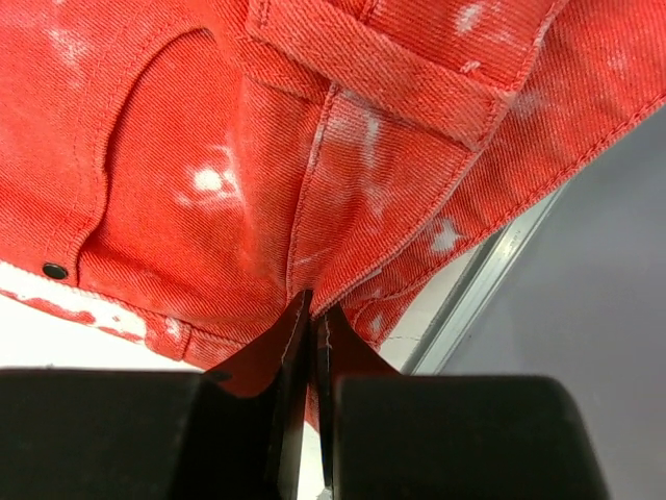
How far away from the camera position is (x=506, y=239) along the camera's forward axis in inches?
6.15

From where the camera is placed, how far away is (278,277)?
142mm

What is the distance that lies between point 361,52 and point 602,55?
2.47 inches

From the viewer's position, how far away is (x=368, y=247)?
4.67 inches

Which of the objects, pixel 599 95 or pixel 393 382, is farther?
pixel 599 95

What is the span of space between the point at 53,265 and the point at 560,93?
0.171 metres

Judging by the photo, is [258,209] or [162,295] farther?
[162,295]

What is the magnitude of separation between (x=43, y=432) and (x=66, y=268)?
0.444ft

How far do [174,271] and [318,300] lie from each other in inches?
2.33

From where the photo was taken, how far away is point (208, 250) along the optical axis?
0.144 meters

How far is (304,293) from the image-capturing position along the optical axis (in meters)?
0.138

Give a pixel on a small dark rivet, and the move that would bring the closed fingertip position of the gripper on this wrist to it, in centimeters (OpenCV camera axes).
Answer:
[55,271], offset (-9.4, -1.1, -0.4)

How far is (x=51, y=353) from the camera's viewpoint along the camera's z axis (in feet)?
0.622

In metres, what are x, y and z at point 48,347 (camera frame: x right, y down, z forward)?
(-0.133, 0.042, 0.188)

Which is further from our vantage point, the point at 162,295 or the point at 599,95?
the point at 162,295

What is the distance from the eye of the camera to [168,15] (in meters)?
0.110

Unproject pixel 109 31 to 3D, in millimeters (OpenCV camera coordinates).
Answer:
(-63, -63, 114)

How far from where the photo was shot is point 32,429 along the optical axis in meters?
0.031
